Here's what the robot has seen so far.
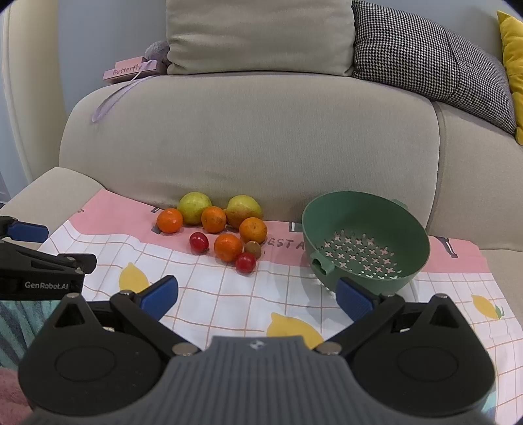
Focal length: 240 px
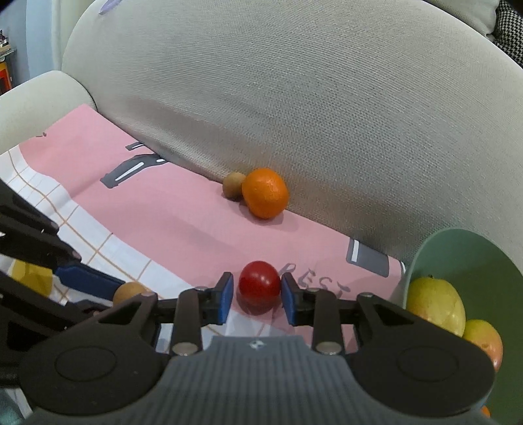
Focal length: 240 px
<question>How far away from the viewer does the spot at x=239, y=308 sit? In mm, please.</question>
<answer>163 millimetres</answer>
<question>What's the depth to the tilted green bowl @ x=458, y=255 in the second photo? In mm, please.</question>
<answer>155 millimetres</answer>
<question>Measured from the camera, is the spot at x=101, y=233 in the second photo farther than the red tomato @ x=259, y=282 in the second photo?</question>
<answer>yes</answer>
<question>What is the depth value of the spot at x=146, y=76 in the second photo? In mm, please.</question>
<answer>240 millimetres</answer>
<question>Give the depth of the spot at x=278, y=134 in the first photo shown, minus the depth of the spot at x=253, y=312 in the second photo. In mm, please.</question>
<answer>241 millimetres</answer>
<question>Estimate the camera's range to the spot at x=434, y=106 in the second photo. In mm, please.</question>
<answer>156 millimetres</answer>
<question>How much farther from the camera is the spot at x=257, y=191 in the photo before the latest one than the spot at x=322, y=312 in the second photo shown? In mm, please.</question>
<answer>363 millimetres</answer>
